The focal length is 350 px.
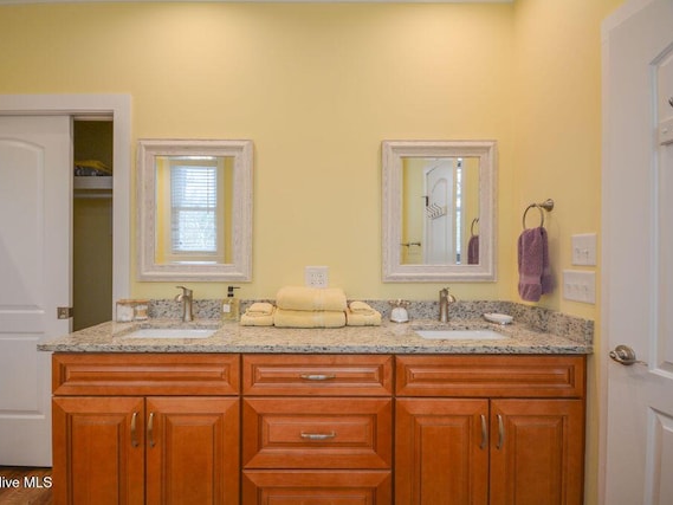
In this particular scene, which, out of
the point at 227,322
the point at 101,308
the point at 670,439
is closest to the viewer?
the point at 670,439

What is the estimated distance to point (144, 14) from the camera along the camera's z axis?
6.07 ft

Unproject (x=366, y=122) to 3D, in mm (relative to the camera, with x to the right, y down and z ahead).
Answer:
(156, -703, 1907)

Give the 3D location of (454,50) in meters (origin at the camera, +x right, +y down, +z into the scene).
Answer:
(0.63, -1.09, 1.92)

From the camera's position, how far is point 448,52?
192cm

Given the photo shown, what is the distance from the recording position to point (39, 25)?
6.05 ft

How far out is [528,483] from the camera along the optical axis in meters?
1.36

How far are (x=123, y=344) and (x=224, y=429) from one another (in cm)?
51

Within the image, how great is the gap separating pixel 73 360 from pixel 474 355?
1548mm

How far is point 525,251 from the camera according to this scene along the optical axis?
5.42 feet

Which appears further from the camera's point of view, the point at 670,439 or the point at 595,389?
the point at 595,389

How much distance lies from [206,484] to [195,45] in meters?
2.09

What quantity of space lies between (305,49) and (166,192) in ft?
3.54

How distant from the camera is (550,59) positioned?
1.64 metres

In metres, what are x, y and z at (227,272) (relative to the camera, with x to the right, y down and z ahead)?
(-0.59, 0.11, 1.86)

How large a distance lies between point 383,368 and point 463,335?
58 centimetres

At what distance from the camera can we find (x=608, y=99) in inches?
51.1

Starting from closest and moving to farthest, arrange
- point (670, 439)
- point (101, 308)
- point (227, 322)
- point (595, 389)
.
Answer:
point (670, 439) < point (595, 389) < point (227, 322) < point (101, 308)

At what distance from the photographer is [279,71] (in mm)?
1888

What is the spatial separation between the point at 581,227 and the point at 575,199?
123mm

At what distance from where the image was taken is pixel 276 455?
132cm

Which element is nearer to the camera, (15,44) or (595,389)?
(595,389)
